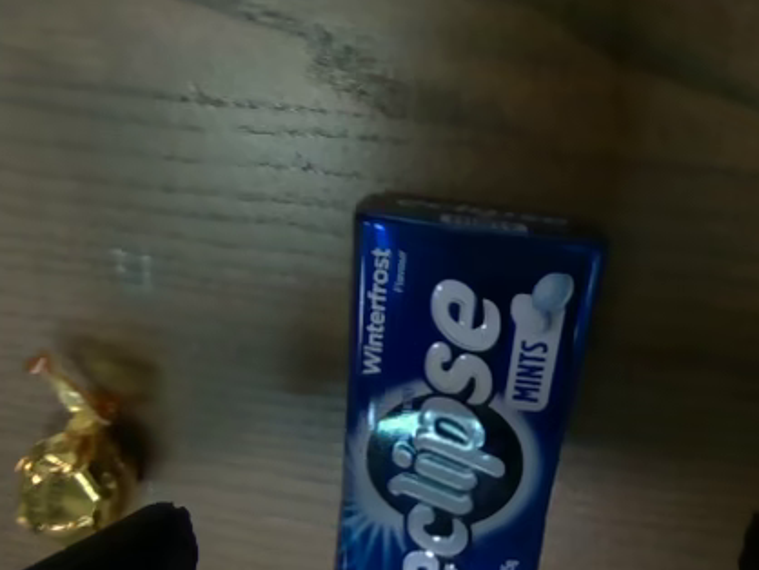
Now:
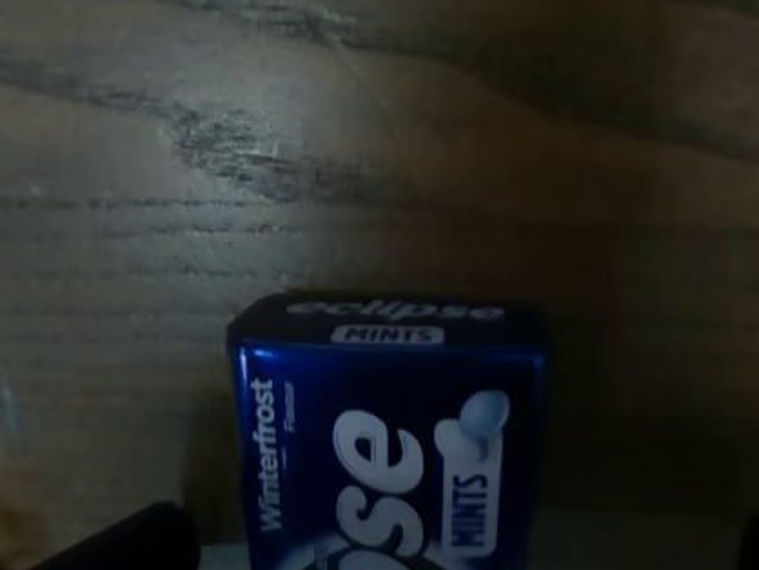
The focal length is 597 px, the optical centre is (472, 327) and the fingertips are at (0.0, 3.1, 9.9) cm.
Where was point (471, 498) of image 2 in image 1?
[533, 361]
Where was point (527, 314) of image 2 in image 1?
[586, 226]
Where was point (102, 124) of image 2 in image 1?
[254, 37]
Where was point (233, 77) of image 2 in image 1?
[364, 6]
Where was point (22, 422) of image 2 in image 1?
[155, 284]
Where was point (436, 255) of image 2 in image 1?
[514, 173]
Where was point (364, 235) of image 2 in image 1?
[456, 151]
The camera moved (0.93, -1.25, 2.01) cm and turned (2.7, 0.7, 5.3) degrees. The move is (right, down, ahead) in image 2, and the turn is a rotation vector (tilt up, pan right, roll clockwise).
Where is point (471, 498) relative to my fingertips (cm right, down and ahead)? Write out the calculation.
In image 1: (533, 361)
Lens distortion: small
Without the rotation = (533, 361) rotated by (-2.7, -0.7, -5.3) degrees = (530, 384)
Shift in y = 384 - 498 = -114 px
Pixels from centre = 384 - 327 = 57 px
Depth = (focal length * move down - pixels from centre * move ahead) / shift = (597 * (-1.25) - 57 * 2.01) / (-114) = (-746.25 - 114.57) / (-114) = -860.82 / (-114) = 7.6 cm
Right of the camera = (x - centre x) * depth / focal length = (471 - 472) * 7.6 / 597 = 0.0 cm
Down from the camera = (y - centre y) * depth / focal length = (498 - 327) * 7.6 / 597 = 2.2 cm
From the fingertips = (right, down, depth) - fingertips = (0.0, 2.2, 7.6) - (0.0, 3.1, 9.9) = (0.0, -0.9, -2.3) cm
Would closing now pinch that exact spot? no
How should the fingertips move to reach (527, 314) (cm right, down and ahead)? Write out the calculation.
In image 1: (586, 226)
Lens distortion: small
Without the rotation = (586, 226) rotated by (-2.7, -0.7, -5.3) degrees = (569, 245)
Shift in y = 245 - 314 = -69 px
Pixels from centre = 245 - 327 = -82 px
Depth = (focal length * move down - pixels from centre * move ahead) / shift = (597 * (-1.25) - (-82) * 2.01) / (-69) = (-746.25 - (-164.82)) / (-69) = -581.43 / (-69) = 8.4 cm
Right of the camera = (x - centre x) * depth / focal length = (527 - 472) * 8.4 / 597 = 0.8 cm
Down from the camera = (y - centre y) * depth / focal length = (314 - 327) * 8.4 / 597 = -0.2 cm
From the fingertips = (right, down, depth) - fingertips = (0.8, -0.2, 8.4) - (0.0, 3.1, 9.9) = (0.8, -3.3, -1.5) cm
Would closing now pinch that exact spot? no
